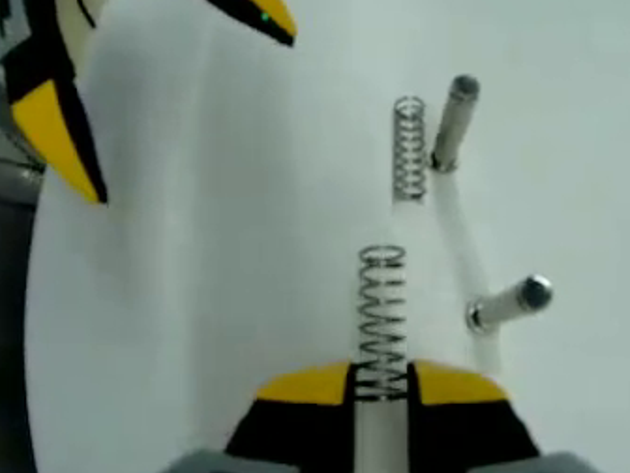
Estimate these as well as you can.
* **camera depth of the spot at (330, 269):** 17 cm.
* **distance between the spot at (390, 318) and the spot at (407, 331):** 1 cm.
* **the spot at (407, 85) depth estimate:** 20 cm.
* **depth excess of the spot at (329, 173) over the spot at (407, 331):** 3 cm.
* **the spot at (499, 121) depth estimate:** 19 cm.
